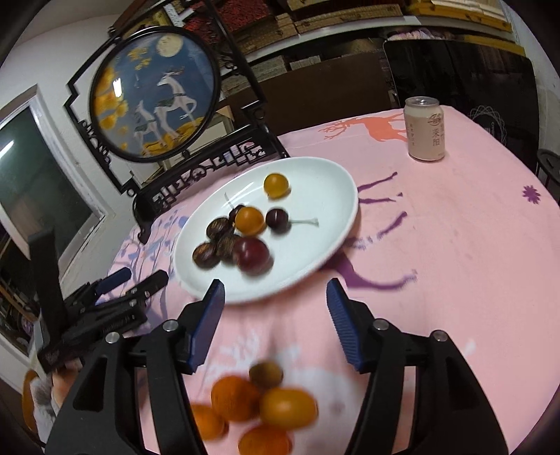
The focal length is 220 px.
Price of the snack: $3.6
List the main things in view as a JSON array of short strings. ["white oval dish", "small round dark, red and orange fruits or vegetables", "drink can", "round decorative panel with leaping animals", "ornate black stand", "pink patterned tablecloth", "black gripper"]
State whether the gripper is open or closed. Open
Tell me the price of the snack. $3.6
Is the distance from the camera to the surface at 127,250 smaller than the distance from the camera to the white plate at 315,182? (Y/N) N
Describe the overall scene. A black gripper reaches over a table with a pink patterned cloth, where a white oval dish holds small round produce in dark, red and orange tones. More orange produce lies in front of the dish, and a drink can stands farther back. A round decorative panel showing leaping animals sits in an ornate black stand at the upper left.
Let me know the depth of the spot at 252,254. 0.213m
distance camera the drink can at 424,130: 0.225m
